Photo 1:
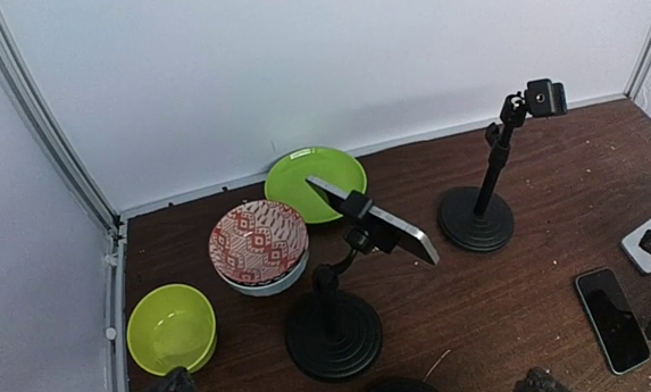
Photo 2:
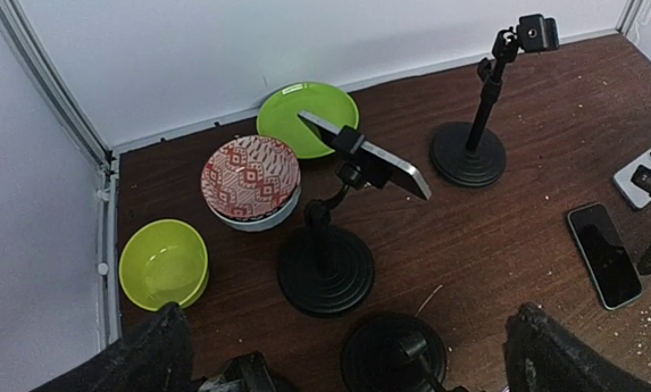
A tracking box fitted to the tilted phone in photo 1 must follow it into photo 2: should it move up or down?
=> up
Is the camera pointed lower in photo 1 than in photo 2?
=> no
